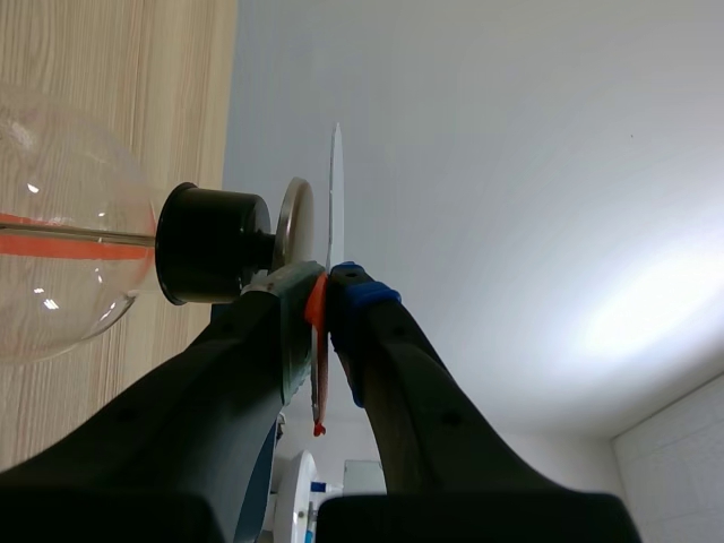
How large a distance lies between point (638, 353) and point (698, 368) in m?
0.324

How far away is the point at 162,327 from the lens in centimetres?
39.0

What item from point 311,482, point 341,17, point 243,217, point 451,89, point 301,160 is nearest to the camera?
point 243,217

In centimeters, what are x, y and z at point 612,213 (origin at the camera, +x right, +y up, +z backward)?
(69.3, 15.8, -125.0)

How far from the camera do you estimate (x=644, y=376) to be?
6.589ft

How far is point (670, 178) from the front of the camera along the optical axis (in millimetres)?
1144

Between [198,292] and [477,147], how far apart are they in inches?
41.75

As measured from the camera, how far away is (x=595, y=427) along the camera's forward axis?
2509 millimetres

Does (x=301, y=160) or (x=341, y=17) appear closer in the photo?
(x=341, y=17)

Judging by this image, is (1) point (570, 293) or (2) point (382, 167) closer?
(2) point (382, 167)

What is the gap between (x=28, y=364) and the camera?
0.232m

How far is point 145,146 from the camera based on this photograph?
335mm

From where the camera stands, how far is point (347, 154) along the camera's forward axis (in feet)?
3.675

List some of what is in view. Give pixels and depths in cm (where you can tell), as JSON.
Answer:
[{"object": "metal top plate", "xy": [296, 221]}, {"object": "black stopper", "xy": [209, 243], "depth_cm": 12.8}, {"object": "disc", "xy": [336, 188]}]

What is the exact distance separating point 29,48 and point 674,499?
2825mm

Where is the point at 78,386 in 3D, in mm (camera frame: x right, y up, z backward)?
(-183, -74, -276)

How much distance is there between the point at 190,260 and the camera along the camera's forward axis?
0.128 metres

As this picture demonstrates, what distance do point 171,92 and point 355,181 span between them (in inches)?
32.86
